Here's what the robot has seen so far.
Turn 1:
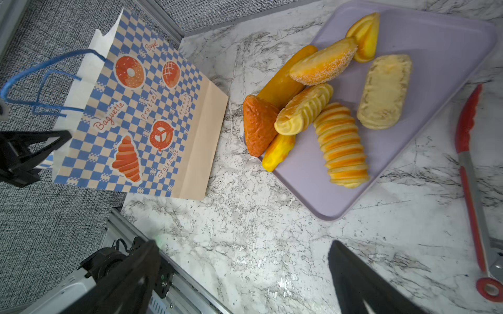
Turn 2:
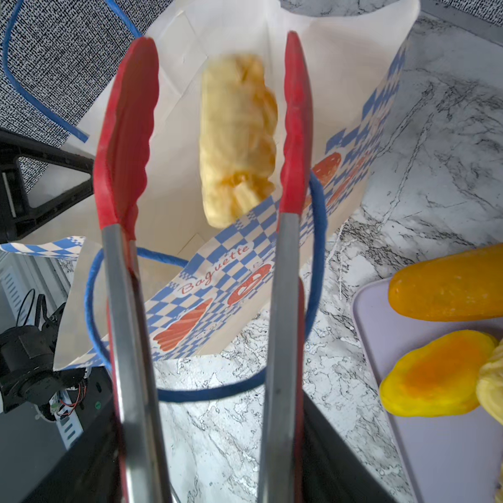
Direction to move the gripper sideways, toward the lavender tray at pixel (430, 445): right.
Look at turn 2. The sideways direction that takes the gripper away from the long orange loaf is left.
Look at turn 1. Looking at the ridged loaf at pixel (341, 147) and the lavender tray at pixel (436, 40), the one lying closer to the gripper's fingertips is the ridged loaf.
